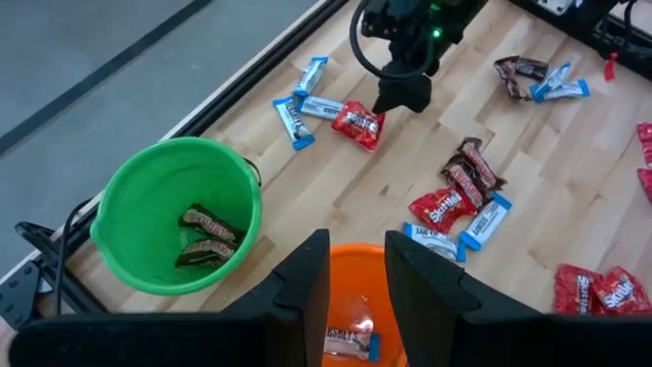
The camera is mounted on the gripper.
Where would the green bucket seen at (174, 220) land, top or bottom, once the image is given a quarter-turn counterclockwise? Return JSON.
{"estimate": "bottom"}

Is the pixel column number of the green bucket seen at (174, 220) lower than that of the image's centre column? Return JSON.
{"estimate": "yes"}

